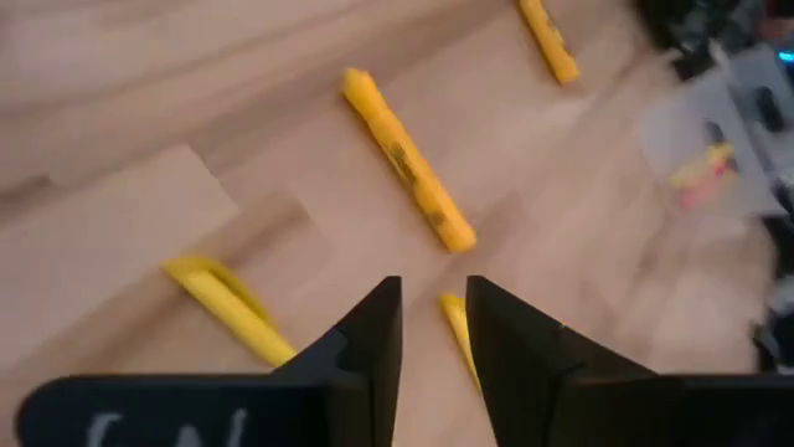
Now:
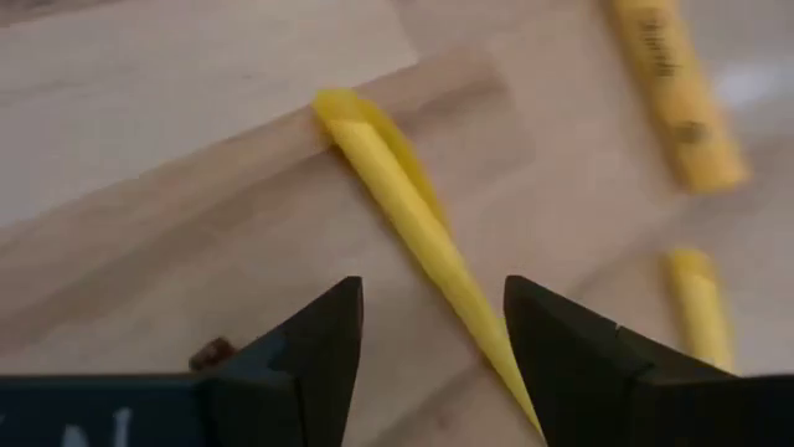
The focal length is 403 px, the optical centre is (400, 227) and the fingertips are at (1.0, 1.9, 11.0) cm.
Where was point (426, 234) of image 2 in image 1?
[259, 338]
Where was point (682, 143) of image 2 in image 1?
[436, 225]
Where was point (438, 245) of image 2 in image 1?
[271, 344]
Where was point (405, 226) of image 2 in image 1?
[244, 336]
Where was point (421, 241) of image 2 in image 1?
[257, 344]
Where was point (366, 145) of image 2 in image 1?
[206, 289]
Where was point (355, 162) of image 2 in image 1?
[201, 299]
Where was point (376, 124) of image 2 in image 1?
[211, 271]
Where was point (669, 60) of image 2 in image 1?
[413, 173]
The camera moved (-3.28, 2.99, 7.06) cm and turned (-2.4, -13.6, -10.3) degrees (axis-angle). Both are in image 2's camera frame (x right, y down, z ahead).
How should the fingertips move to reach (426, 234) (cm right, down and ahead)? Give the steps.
In image 1: (259, 338)
Lens distortion: small
With the camera's turn undone = (259, 338) rotated by (2.4, 13.6, 10.3) degrees = (346, 298)
Shift in x = 346 - 426 = -80 px
Pixels from centre = 346 - 400 = -54 px
Depth = (focal length * move right - pixels from centre * move ahead) / shift = (403 * (-3.28) - (-54) * 7.06) / (-80) = (-1321.84 - (-381.24)) / (-80) = -940.6 / (-80) = 11.8 cm
Right of the camera = (x - centre x) * depth / focal length = (426 - 400) * 11.8 / 403 = 0.8 cm
Down from the camera = (y - centre y) * depth / focal length = (234 - 227) * 11.8 / 403 = 0.2 cm
From the fingertips = (right, down, depth) - fingertips = (0.8, 0.2, 11.8) - (1.0, 1.9, 11.0) = (-0.2, -1.7, 0.8) cm
Is that point where the fingertips would close? maybe
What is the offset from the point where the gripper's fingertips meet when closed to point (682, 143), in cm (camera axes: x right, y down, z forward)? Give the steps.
In image 1: (436, 225)
Lens distortion: small
With the camera's turn undone = (436, 225) rotated by (2.4, 13.6, 10.3) degrees = (537, 223)
Shift in x = 537 - 682 = -145 px
Pixels from centre = 537 - 400 = 137 px
Depth = (focal length * move right - pixels from centre * move ahead) / shift = (403 * (-3.28) - 137 * 7.06) / (-145) = (-1321.84 - 967.22) / (-145) = -2289.06 / (-145) = 15.8 cm
Right of the camera = (x - centre x) * depth / focal length = (682 - 400) * 15.8 / 403 = 11.1 cm
Down from the camera = (y - centre y) * depth / focal length = (143 - 227) * 15.8 / 403 = -3.3 cm
From the fingertips = (right, down, depth) - fingertips = (11.1, -3.3, 15.8) - (1.0, 1.9, 11.0) = (10.1, -5.2, 4.8) cm
Is that point where the fingertips would close? no
